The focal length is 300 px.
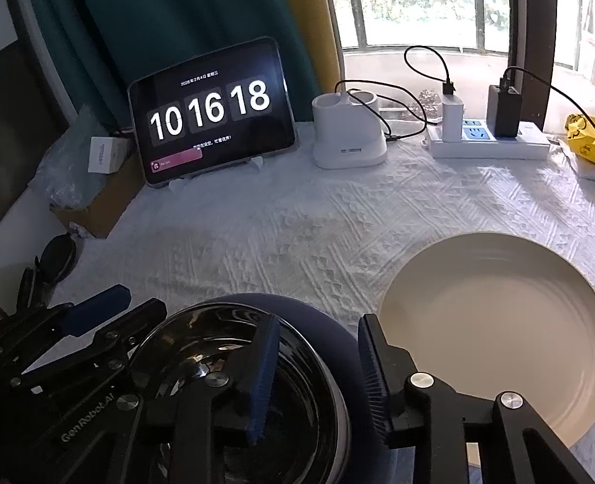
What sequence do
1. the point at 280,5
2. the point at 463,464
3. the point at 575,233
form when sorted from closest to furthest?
the point at 463,464 < the point at 575,233 < the point at 280,5

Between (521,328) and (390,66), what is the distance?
1771mm

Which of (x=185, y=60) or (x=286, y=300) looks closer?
(x=286, y=300)

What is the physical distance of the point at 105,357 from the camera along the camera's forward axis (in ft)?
0.370

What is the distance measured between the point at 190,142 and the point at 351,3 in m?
1.607

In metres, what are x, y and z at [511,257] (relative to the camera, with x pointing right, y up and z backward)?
(0.181, -0.013, -0.211)

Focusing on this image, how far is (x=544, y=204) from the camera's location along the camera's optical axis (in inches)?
10.28

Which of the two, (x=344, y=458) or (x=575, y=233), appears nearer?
(x=344, y=458)

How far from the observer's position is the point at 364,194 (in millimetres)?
335

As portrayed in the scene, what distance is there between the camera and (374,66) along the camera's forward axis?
1.545 m

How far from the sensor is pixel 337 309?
248 millimetres

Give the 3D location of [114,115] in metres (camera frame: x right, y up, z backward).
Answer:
(-0.367, 0.249, -0.485)

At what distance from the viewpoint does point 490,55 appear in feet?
4.287

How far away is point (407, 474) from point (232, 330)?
0.149 metres

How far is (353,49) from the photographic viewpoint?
1561 mm

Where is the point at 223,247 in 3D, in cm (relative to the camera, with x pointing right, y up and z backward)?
(-8.1, -0.6, -32.6)

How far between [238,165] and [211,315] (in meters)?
0.323

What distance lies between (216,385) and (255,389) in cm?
1.1

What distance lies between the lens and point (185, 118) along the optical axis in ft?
1.310

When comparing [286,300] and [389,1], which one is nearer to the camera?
[286,300]

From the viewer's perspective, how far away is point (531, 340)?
170 millimetres

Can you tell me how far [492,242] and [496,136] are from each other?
20.0 centimetres

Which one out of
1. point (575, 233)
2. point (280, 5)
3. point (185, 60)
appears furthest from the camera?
point (185, 60)
